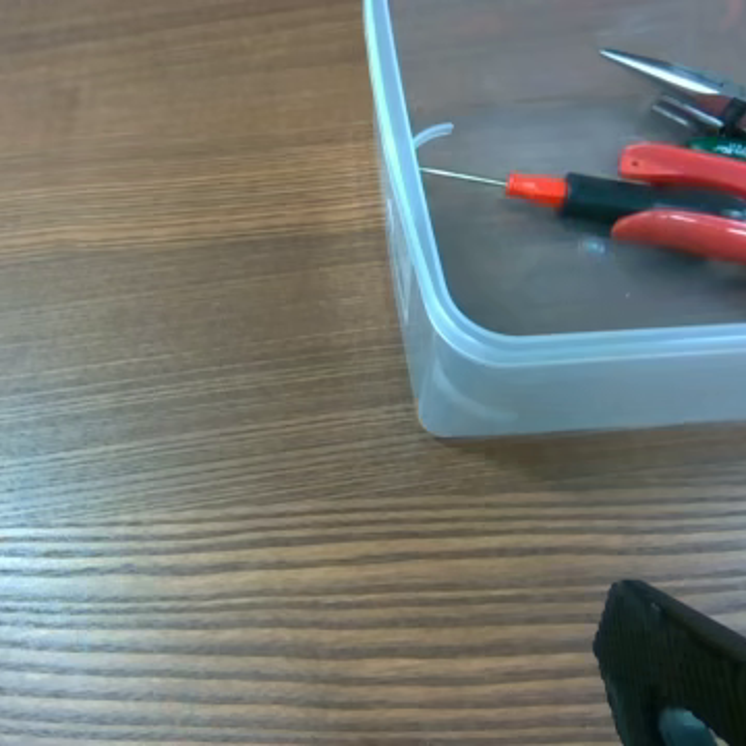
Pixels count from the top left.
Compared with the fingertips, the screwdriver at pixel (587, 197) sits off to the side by 4.8 in right.
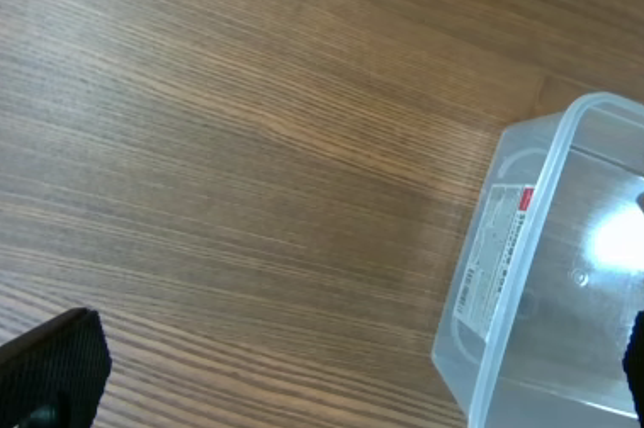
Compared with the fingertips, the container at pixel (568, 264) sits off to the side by 5.2 in right.
